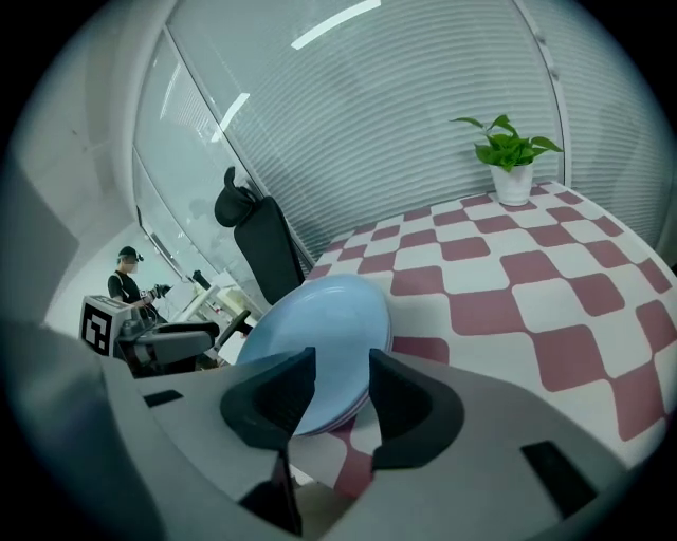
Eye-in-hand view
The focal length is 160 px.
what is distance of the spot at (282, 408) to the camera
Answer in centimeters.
6.6 centimeters

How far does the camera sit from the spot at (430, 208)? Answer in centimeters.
42.9 centimeters

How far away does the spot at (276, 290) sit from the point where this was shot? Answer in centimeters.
71.0 centimeters

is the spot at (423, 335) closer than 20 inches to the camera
yes

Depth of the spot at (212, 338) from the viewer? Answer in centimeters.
16.1 centimeters

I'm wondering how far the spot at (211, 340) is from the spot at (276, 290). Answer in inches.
22.4 inches

